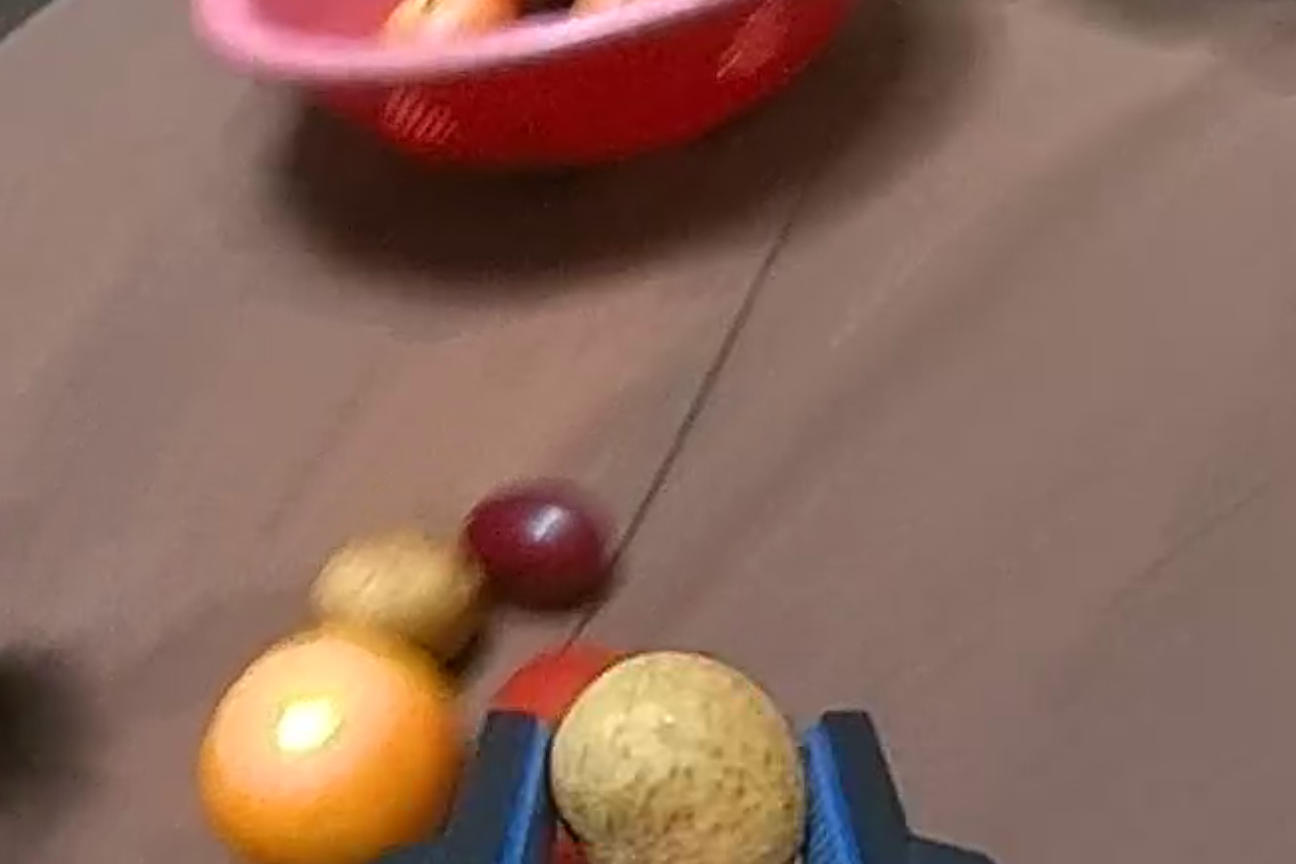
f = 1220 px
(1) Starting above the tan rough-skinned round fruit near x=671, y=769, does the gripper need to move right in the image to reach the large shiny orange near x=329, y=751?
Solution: no
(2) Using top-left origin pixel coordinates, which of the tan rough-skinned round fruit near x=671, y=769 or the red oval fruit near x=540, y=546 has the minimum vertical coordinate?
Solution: the red oval fruit
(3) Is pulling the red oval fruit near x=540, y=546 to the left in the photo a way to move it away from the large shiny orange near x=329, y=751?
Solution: no
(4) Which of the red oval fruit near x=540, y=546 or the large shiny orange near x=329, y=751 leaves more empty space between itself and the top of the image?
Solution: the large shiny orange
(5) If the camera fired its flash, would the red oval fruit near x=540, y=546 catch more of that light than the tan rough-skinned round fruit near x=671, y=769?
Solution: no
